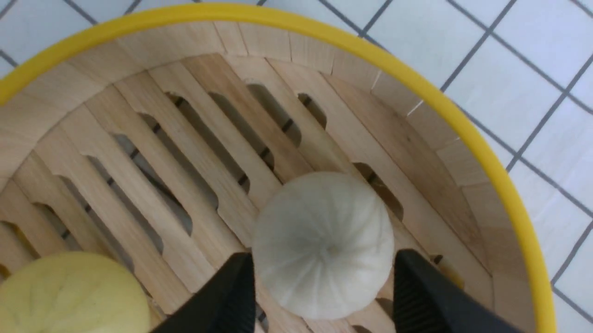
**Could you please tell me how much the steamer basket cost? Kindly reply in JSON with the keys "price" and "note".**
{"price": null, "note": "The photo doesn't show what it cost, so I can't tell."}

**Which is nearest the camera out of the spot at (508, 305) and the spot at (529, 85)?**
The spot at (508, 305)

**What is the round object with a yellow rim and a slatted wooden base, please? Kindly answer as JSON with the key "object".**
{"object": "steamer basket"}

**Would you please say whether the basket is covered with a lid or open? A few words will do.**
Open, with no lid on.

